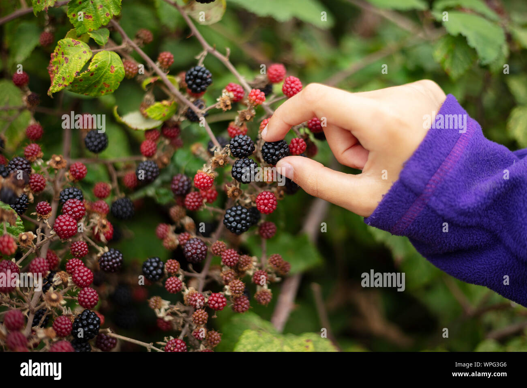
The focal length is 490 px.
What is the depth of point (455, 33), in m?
0.381
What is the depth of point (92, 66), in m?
0.291
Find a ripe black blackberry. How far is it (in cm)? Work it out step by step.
Pixel: (86, 326)
Opposite edges: (77, 339), (94, 312)
Size in pixels = sqrt((94 - 77)^2 + (339 - 312)^2) = 32 px
Real size: about 1.8 cm
Depth = focal length * real size / size in pixels = 490 * 1.8 / 32 = 27.6 cm
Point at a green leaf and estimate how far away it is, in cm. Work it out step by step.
Pixel: (282, 342)
Opposite edges: (238, 341), (332, 344)
Size in pixels = sqrt((332 - 238)^2 + (344 - 341)^2) = 94 px
Real size: about 6.3 cm
Depth = focal length * real size / size in pixels = 490 * 6.3 / 94 = 32.8 cm
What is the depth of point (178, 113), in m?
0.343
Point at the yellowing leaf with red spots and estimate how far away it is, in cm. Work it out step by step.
Pixel: (67, 63)
Opposite edges: (49, 95), (79, 40)
Size in pixels = sqrt((79 - 49)^2 + (95 - 40)^2) = 63 px
Real size: about 3.7 cm
Depth = focal length * real size / size in pixels = 490 * 3.7 / 63 = 28.8 cm
